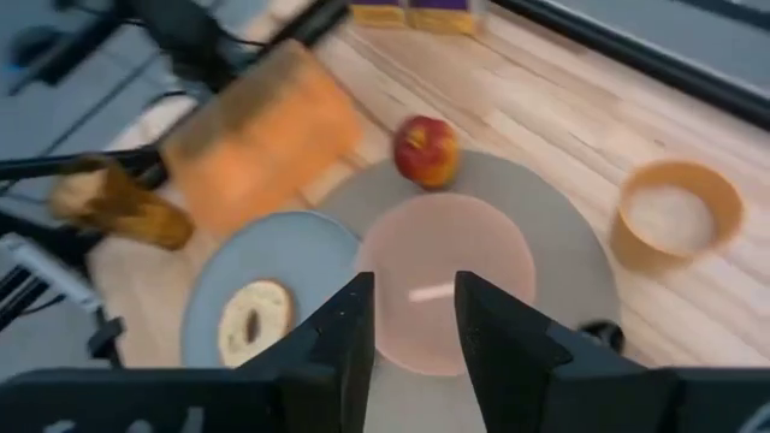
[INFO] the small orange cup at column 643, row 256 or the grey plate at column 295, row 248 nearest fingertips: the small orange cup
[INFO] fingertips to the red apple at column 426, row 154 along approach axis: 31.1 cm
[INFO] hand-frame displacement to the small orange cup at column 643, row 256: right: 20.5 cm, then down: 8.6 cm, then forward: 19.2 cm
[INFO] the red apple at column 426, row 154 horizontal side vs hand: right
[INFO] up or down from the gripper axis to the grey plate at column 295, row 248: down
